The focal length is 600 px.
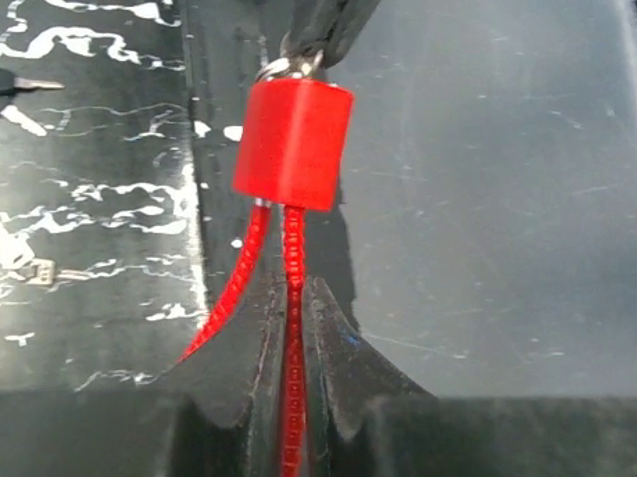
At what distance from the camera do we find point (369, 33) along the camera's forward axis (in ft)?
1.777

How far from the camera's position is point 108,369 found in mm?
427

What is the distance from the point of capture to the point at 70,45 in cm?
44.8

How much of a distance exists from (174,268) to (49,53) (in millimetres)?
188

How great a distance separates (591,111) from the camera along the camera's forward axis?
623 millimetres

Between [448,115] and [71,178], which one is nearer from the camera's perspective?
[71,178]

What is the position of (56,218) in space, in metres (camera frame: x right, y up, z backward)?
(-0.190, 0.015, -0.428)

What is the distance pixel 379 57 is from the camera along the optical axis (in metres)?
0.542

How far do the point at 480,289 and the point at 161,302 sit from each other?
0.919 ft

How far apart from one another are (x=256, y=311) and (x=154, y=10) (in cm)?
42.9

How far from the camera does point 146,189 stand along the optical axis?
453mm

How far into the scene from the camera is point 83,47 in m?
0.451

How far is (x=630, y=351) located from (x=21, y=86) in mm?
591

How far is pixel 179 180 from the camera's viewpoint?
0.463 meters

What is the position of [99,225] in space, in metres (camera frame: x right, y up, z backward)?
(-0.162, 0.010, -0.438)

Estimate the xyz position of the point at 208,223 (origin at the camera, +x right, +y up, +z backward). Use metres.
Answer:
(-0.086, 0.012, -0.467)

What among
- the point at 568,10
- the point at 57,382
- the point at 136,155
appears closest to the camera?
the point at 57,382

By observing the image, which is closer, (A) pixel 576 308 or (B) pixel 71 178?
(B) pixel 71 178

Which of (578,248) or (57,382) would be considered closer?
(57,382)

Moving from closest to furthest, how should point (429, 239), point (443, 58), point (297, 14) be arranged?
point (297, 14)
point (429, 239)
point (443, 58)

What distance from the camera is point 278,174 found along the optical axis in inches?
5.57

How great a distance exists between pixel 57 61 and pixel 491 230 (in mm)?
396

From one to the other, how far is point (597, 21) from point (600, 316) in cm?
31.8
